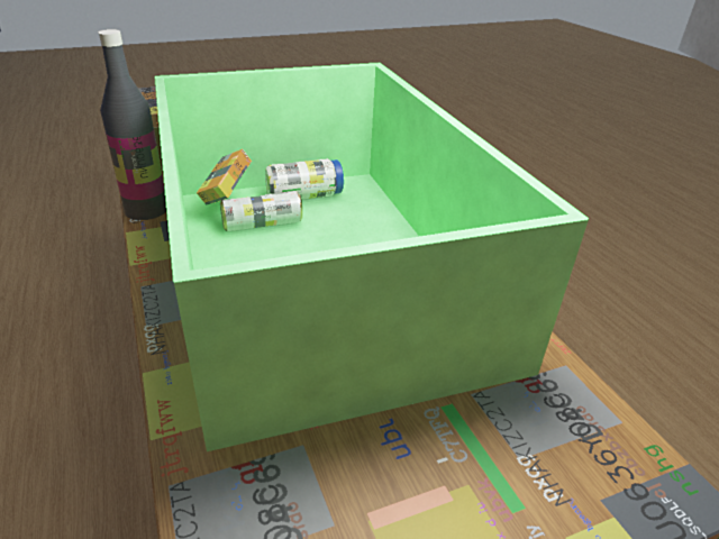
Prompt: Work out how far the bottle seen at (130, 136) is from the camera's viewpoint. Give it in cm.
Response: 85.6 centimeters

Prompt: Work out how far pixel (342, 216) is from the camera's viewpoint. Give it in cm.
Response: 97.4 centimeters

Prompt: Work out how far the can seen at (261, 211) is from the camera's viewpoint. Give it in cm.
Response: 89.7 centimeters

